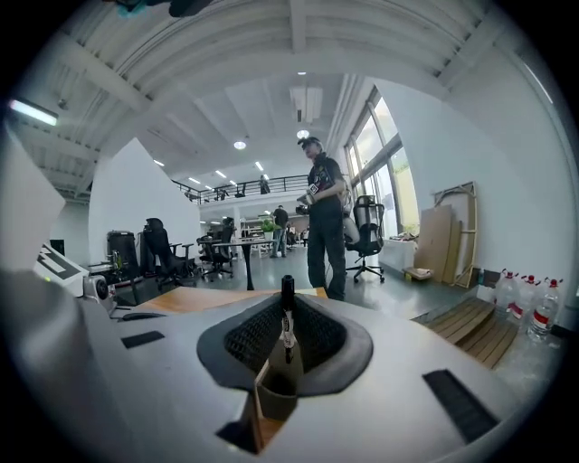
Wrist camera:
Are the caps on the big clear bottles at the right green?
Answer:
No, the caps on those bottles are red.
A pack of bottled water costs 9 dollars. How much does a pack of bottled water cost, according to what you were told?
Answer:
A pack of bottled water costs 9 dollars.
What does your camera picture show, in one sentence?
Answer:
It shows a fisheye view of a large white office or workshop, with a person in dark clothes standing among desks and black office chairs.
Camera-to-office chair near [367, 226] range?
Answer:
5.8ft
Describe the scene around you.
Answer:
I'm in a bright, open workspace with white walls, a high ceiling and a railed upper level at the back. A person in dark clothes stands in the middle, with black office chairs and tables around and tall windows on the right. Close to me is a pale grey surface with a dark, textured piece in the middle, and some large bottles with red caps stand off to the right.
